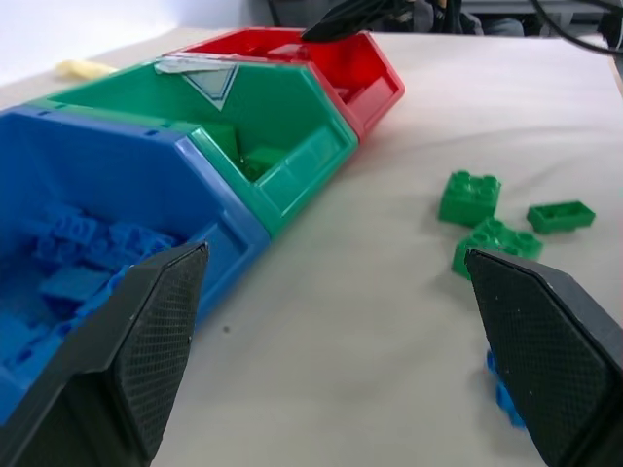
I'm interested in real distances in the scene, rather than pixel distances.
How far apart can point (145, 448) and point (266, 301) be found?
5.39 inches

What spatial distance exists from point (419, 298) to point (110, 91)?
9.89 inches

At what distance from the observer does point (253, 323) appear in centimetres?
19.0

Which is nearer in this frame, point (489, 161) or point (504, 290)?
point (504, 290)

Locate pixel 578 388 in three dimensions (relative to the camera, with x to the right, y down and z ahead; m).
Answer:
(0.043, 0.025, 0.061)

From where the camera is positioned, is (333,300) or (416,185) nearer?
(333,300)

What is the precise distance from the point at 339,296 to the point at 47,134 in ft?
0.613

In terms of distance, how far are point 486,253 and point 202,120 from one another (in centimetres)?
27.7

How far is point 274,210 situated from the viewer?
202 millimetres

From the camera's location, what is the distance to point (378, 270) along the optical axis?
215mm

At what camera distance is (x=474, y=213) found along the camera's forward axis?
235 millimetres

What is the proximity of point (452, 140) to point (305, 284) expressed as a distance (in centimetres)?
20.7

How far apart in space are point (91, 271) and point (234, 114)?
0.160 m

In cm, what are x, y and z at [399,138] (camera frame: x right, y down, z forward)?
(7.9, -8.6, 34.3)

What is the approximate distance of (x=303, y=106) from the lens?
0.886 feet

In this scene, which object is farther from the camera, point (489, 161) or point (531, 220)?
point (489, 161)

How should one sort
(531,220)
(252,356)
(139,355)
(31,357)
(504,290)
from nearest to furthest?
(139,355), (504,290), (31,357), (252,356), (531,220)

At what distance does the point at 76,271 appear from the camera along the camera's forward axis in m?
0.213

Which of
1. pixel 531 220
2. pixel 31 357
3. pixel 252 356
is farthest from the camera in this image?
pixel 531 220

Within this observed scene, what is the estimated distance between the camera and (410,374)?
16.2 cm

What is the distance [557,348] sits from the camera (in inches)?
2.60

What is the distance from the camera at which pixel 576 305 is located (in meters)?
0.067

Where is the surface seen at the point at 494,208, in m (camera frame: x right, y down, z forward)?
(0.109, -0.015, 0.228)
